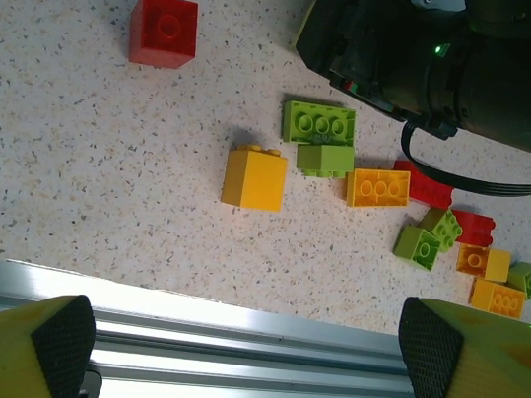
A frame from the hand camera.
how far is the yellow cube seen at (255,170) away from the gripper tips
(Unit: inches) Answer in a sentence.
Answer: The distance from the fingertips to the yellow cube seen at (255,170) is 6.6 inches.
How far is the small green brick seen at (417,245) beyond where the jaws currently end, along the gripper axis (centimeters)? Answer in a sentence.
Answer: The axial distance from the jaws to the small green brick seen at (417,245) is 21.3 centimeters.
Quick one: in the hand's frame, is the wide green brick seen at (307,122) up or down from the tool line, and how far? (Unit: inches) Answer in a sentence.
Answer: The gripper's vertical error to the wide green brick seen at (307,122), expressed in its own frame, is 1.0 inches down.
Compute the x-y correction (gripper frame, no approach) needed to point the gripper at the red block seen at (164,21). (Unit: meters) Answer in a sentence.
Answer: The sideways and vertical offset from the gripper's axis to the red block seen at (164,21) is 0.048 meters left and 0.053 meters up.
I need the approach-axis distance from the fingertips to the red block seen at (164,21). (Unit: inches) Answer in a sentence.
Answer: Depth-wise, along the approach, the red block seen at (164,21) lies in front of the fingers by 6.4 inches.
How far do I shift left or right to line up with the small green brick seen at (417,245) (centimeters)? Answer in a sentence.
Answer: Lining my fingers up with the small green brick seen at (417,245) takes a sideways move of 15.3 centimeters right.
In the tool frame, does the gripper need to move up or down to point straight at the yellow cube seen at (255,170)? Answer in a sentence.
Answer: For pointing at the yellow cube seen at (255,170), the required vertical shift in the tool frame is down.
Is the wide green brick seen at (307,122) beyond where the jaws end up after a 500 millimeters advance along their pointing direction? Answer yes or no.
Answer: No.
